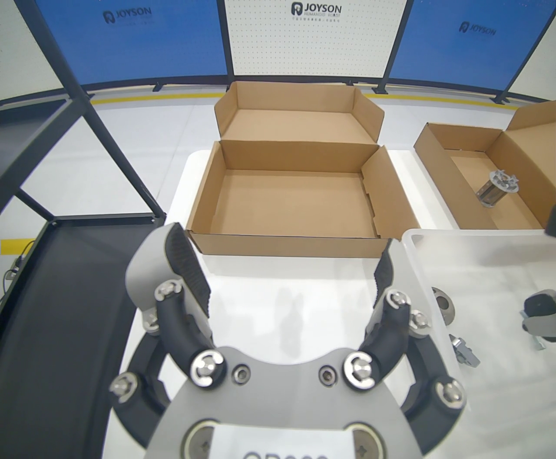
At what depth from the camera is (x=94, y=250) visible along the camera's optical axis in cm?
54.5

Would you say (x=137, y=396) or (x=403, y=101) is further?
(x=403, y=101)

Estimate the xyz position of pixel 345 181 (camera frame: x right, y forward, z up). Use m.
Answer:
(0.152, 0.429, 0.104)

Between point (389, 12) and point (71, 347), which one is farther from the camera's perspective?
point (389, 12)

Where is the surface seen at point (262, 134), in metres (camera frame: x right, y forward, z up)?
(-0.022, 0.431, 0.202)

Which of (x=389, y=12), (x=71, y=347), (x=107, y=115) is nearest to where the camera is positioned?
(x=71, y=347)

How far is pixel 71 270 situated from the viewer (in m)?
0.51

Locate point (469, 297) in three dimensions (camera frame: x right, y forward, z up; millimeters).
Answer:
(300, 299, -99)

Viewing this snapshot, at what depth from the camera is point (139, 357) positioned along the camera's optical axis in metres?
0.08

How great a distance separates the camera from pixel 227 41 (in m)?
1.44

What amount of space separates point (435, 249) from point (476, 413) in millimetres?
206

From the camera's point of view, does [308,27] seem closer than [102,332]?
No

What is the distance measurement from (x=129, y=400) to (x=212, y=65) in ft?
6.86

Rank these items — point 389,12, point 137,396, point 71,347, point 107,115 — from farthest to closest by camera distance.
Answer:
point 107,115
point 389,12
point 71,347
point 137,396

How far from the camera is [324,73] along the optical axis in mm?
1638

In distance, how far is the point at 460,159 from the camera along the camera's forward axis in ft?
1.57

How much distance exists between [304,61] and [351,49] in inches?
13.94

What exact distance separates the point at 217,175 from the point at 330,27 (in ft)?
5.64

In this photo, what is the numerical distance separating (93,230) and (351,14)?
1.94 m

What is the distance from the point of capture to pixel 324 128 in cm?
46.5

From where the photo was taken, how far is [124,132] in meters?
1.59

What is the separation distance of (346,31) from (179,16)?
1159 mm

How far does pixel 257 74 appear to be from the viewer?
1641mm
